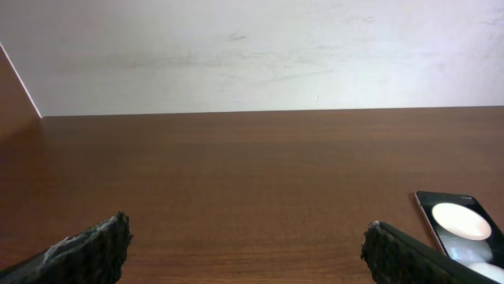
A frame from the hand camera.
For the fingers to line up with the phone at <468, 235>, the hand should shift 244 millimeters to the right.
The phone at <468, 235> lies at roughly 285 millimeters from the camera.
